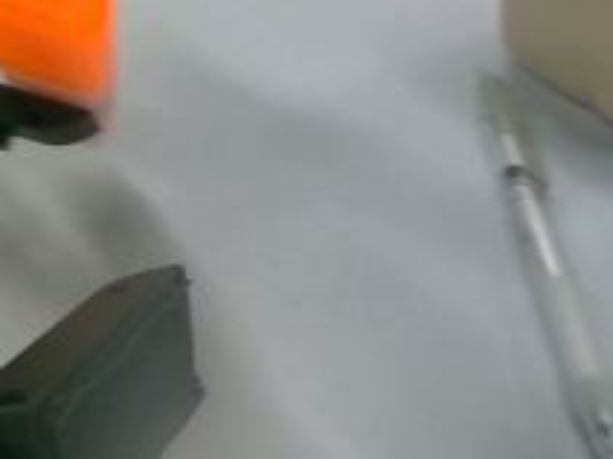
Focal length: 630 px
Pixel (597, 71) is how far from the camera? Pixel (597, 71) lies at roughly 19.1 cm from the camera.
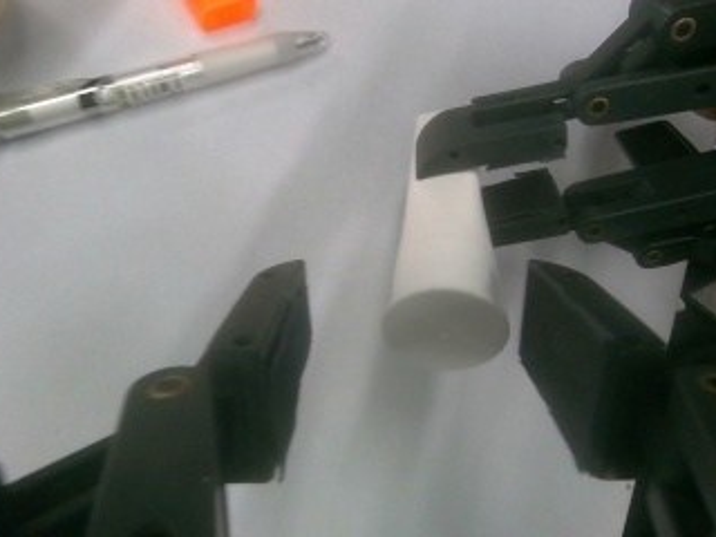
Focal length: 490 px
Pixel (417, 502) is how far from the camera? Pixel (417, 502) lies at roughly 16.4 cm from the camera.
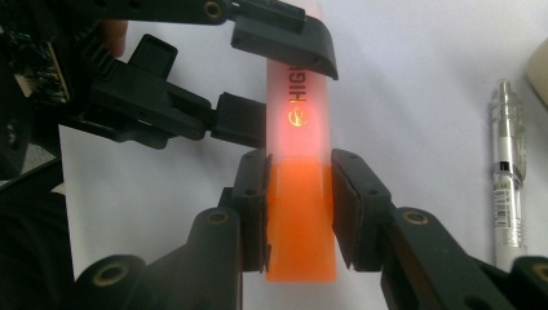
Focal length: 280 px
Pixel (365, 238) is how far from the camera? Pixel (365, 238) lies at roughly 7.2 cm from the camera.
